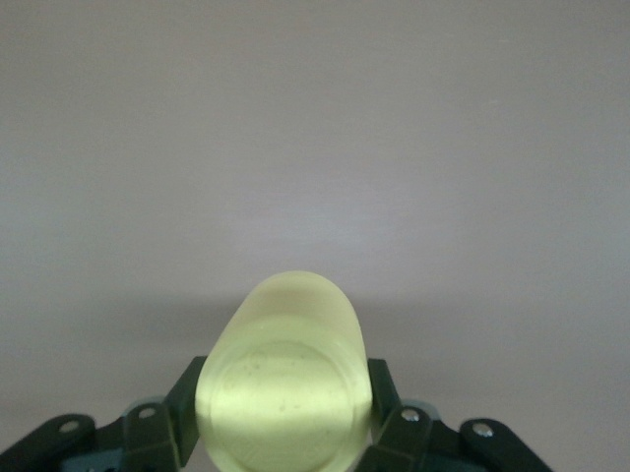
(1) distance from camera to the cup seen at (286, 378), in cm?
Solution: 12.0 cm
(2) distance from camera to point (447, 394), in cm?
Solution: 29.1 cm
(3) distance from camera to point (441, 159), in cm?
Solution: 30.5 cm
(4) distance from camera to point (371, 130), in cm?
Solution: 30.6 cm
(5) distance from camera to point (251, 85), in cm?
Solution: 30.8 cm
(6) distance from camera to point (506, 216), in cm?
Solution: 30.3 cm
